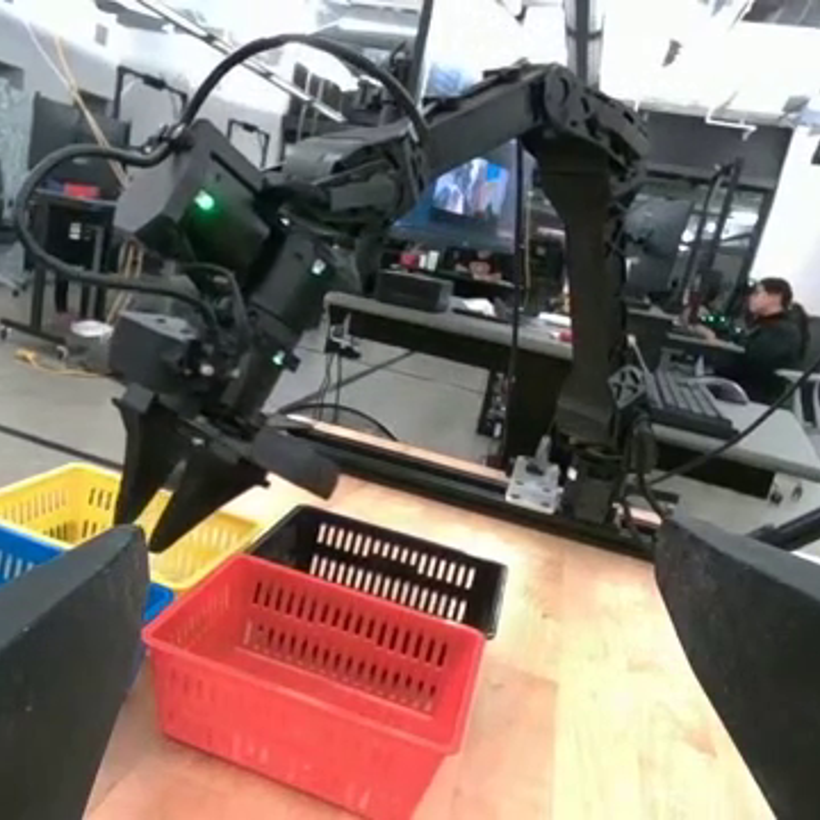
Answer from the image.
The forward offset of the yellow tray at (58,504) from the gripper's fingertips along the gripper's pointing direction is 36 cm.
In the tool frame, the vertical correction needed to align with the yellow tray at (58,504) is 17 cm down.
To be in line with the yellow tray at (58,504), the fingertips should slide 20 cm left.
